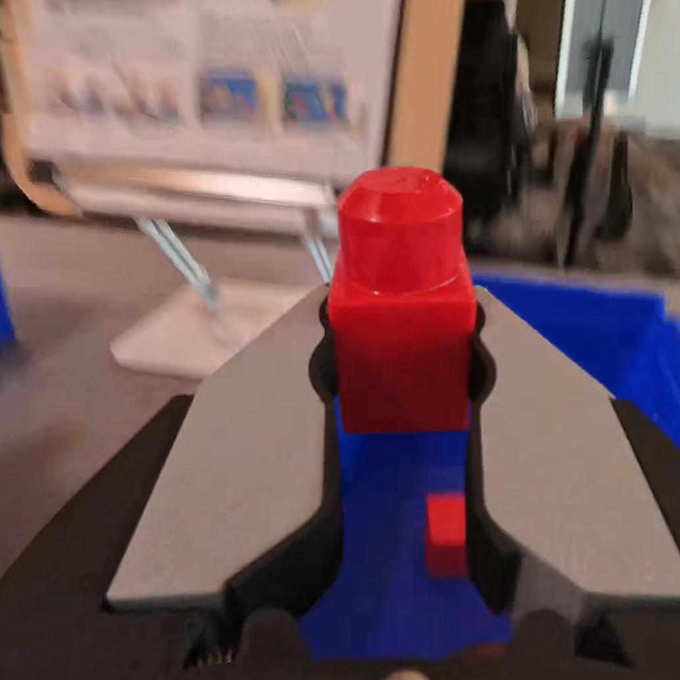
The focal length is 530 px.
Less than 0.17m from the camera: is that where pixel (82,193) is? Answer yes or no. no
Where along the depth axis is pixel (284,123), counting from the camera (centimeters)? 37.4cm
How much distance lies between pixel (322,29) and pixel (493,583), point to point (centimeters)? 37.7cm
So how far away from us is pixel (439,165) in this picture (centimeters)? 34.7cm
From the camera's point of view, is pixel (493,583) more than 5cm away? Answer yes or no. yes
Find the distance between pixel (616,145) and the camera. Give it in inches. 78.8in
